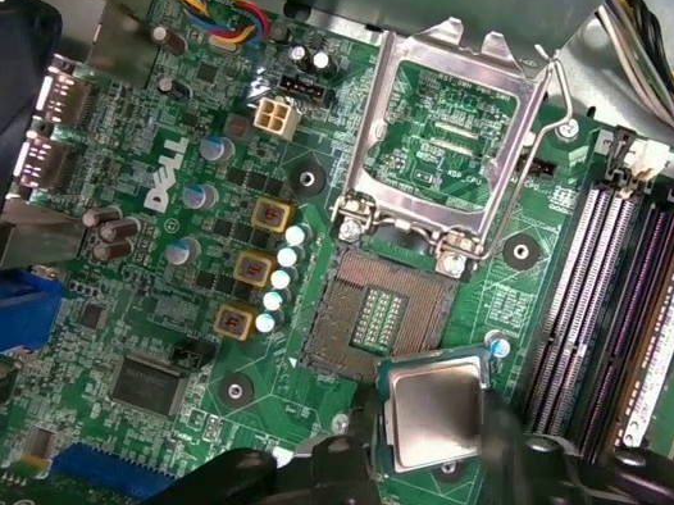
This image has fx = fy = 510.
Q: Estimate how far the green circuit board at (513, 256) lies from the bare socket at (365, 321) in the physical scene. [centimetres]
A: 5.4
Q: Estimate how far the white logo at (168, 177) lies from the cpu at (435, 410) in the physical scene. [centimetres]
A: 11.7
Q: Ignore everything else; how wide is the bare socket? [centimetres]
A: 4.2
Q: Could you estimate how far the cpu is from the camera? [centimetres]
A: 15.8
